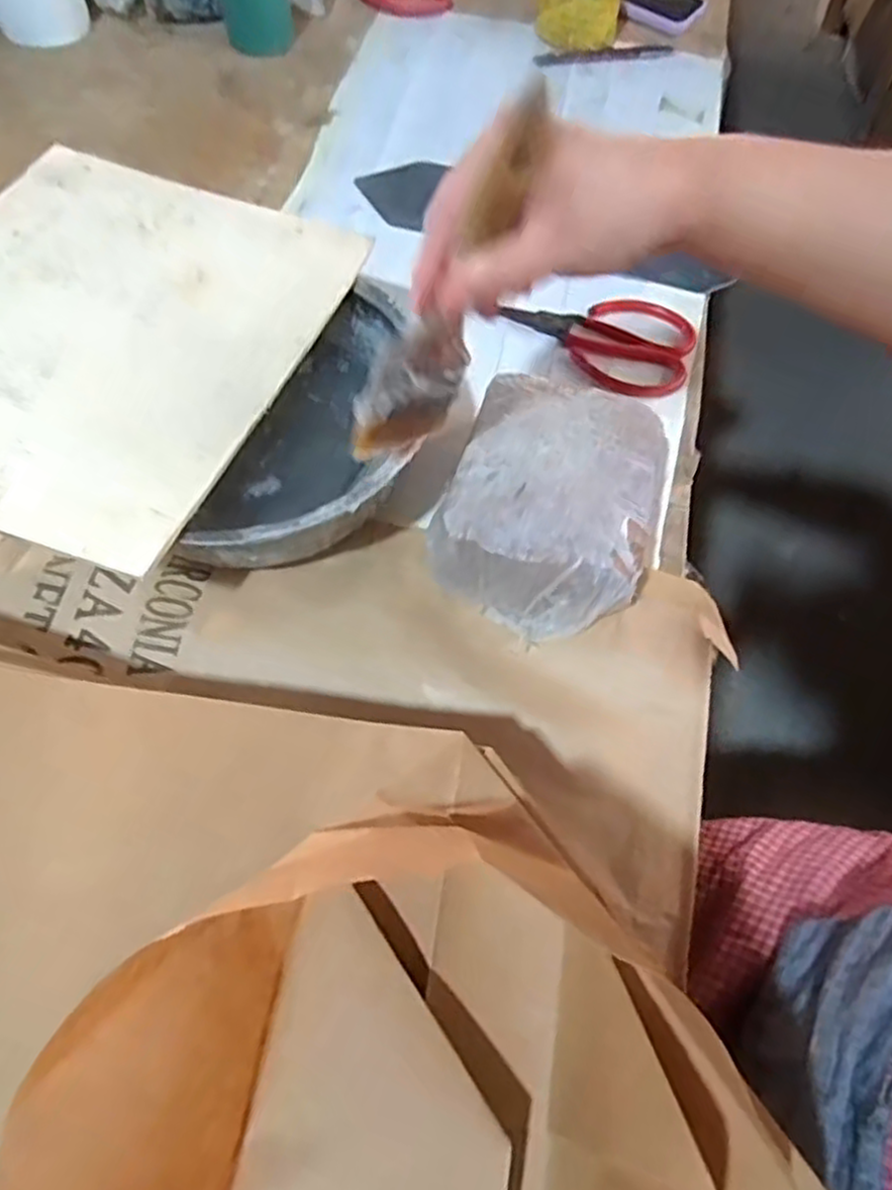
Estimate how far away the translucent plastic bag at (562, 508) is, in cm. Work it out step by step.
Edge pixels: (619, 395), (514, 633)
Physical span across the line of sight ≈ 15.8 cm
Span in the image = √((619 − 514)² + (633 − 395)²) = 260 px
Focal length ≈ 750 px
Distance = focal length × physical span / span in the image = 750 × 15.8 / 260 = 45.6 cm
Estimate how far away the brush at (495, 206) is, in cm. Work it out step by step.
Edge pixels: (548, 91), (358, 459)
Physical span across the line of sight ≈ 18.3 cm
Span in the image = √((548 − 358)² + (459 − 91)²) = 414 px
Distance = focal length × physical span / span in the image = 750 × 18.3 / 414 = 33.2 cm
